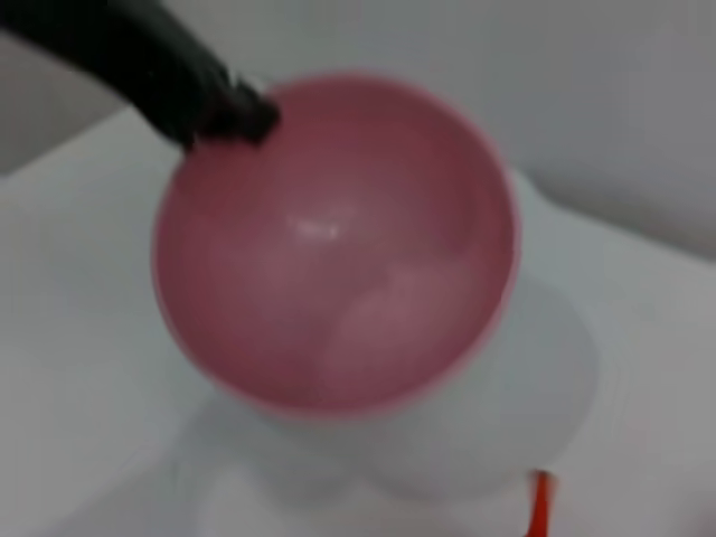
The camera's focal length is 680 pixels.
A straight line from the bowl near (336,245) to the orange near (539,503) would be 16.2 cm long.
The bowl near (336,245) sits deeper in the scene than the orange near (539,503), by 5.4 cm.
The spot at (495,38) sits 43.7 cm from the camera.
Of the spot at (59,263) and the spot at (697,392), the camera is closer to the spot at (697,392).
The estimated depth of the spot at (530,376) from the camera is 36.5 cm.
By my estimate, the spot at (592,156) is 44.0 cm from the camera.
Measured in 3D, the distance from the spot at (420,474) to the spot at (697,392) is 14.6 cm.
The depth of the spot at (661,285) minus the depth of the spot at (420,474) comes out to 6.8 cm.
